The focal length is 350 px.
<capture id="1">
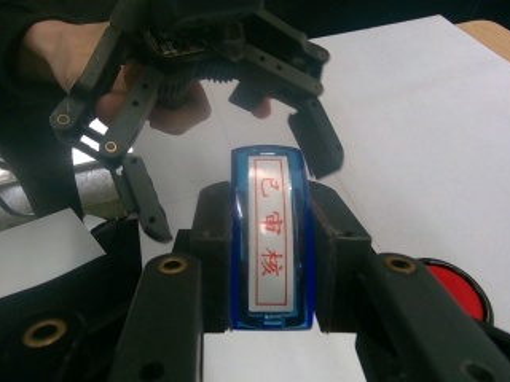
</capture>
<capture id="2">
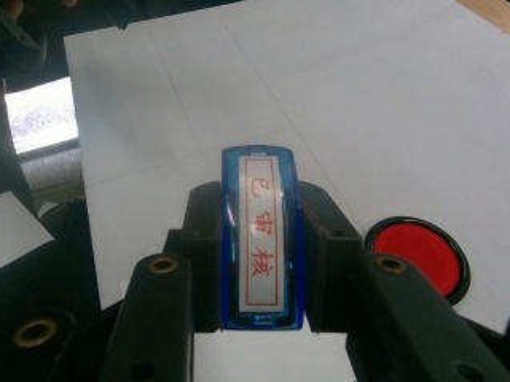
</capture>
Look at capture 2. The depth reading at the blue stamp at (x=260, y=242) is 87 millimetres.
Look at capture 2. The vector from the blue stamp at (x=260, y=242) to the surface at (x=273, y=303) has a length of 15 millimetres.
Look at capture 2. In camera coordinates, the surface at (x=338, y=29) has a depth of 432 millimetres.
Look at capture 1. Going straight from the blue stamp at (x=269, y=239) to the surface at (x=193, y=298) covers 31 millimetres.
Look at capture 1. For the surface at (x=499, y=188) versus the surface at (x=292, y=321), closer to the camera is the surface at (x=292, y=321).
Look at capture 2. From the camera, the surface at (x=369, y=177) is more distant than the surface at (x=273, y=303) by 217 millimetres.
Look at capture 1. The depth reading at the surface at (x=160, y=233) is 145 millimetres.
